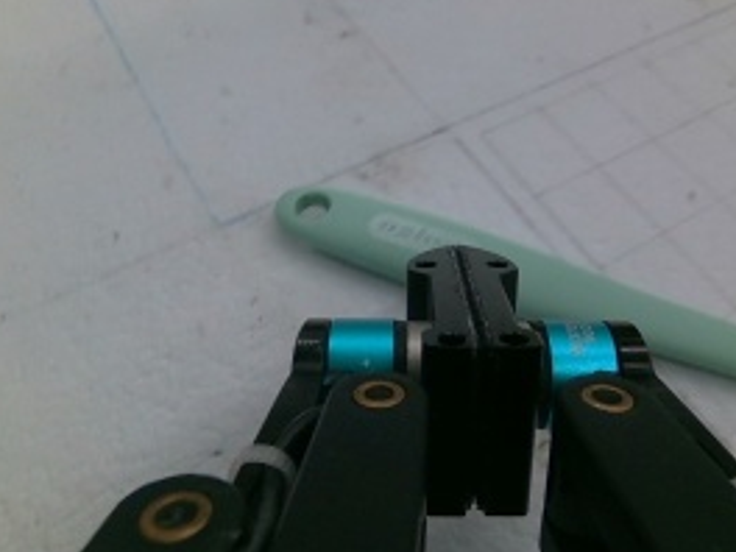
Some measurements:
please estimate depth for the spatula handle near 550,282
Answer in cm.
Its depth is about 11 cm.

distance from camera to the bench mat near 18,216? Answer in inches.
Roughly 6 in.

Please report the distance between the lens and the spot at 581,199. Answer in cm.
I'd estimate 15 cm.

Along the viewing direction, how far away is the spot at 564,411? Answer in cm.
Its depth is about 7 cm.

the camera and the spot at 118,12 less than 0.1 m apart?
no

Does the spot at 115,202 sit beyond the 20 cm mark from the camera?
no

